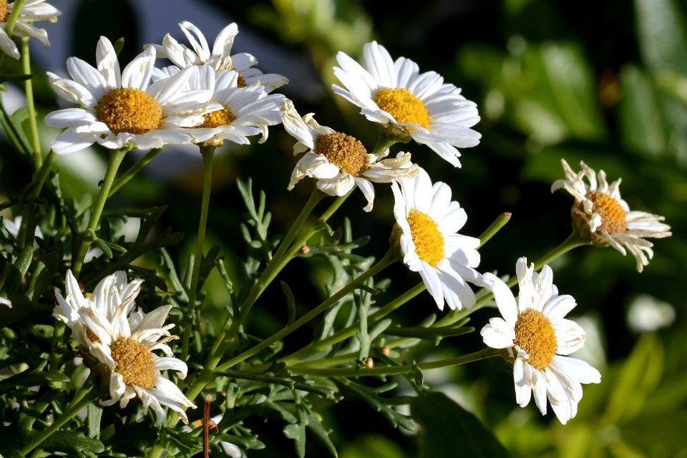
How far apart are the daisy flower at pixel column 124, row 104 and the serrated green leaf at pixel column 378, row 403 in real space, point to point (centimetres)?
About 9.3 centimetres, straight-line.

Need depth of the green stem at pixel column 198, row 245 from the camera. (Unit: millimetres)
The green stem at pixel column 198, row 245 sits about 279 millimetres away.

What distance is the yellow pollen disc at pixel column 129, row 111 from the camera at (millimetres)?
Close to 251 millimetres.

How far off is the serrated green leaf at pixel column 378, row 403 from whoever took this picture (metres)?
The serrated green leaf at pixel column 378, row 403 sits about 0.278 metres away.

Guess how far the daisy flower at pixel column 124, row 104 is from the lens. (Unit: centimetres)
Roughly 25.1 centimetres.

